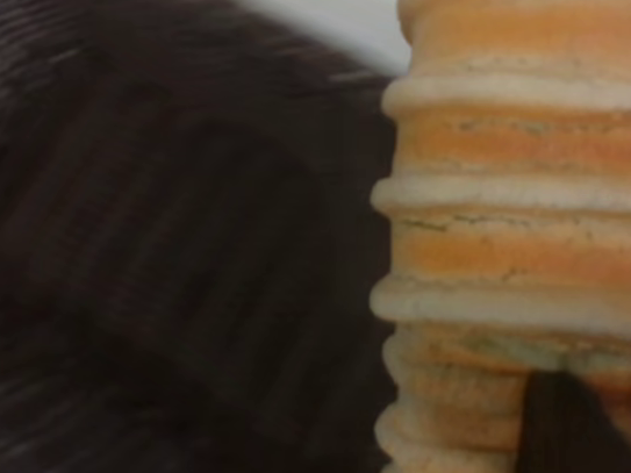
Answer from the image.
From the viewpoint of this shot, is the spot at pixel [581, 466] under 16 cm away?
Yes.
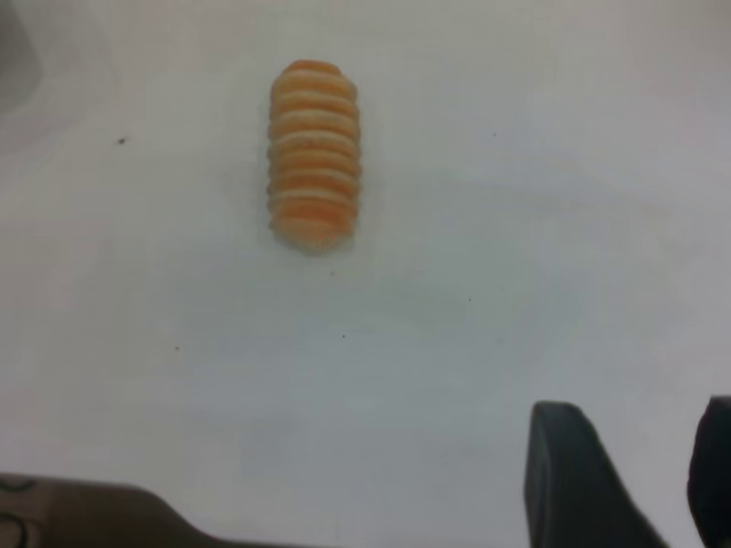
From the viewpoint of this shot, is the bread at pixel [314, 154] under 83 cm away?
Yes.
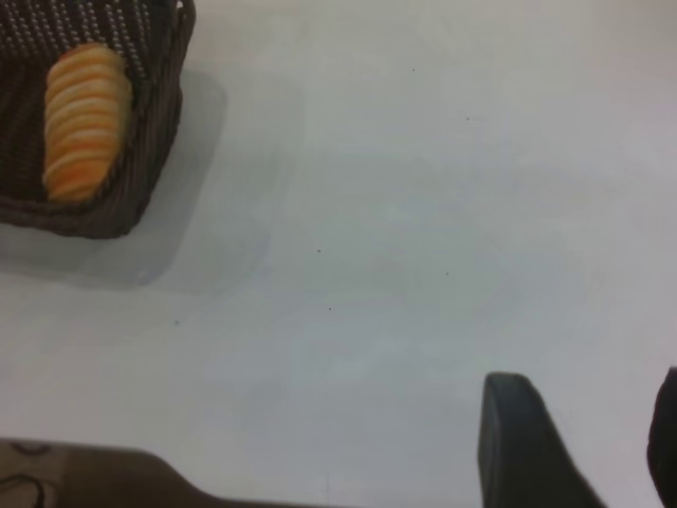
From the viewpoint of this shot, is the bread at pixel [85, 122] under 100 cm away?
Yes.
